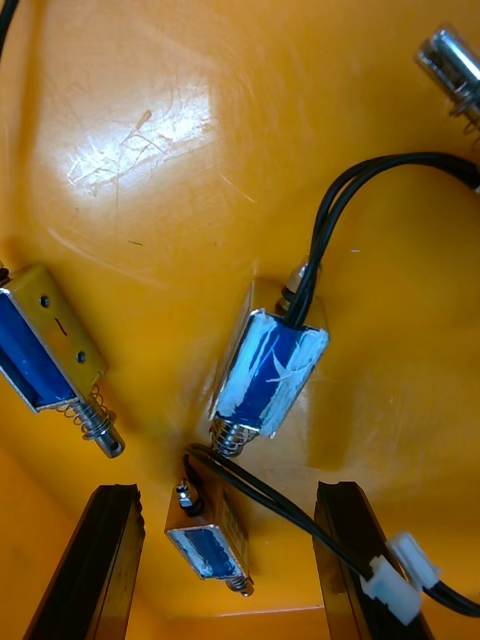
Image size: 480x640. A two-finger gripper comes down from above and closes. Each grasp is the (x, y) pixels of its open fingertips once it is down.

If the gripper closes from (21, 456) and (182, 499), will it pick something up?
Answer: No

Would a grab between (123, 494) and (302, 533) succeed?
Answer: Yes

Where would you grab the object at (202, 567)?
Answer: [[134, 497], [294, 532]]

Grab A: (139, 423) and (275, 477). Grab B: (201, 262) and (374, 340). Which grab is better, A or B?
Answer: B

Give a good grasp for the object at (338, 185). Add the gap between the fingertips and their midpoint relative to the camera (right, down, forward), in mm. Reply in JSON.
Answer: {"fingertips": [[194, 282], [366, 353]], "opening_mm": 40, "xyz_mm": [11, 2, 84]}

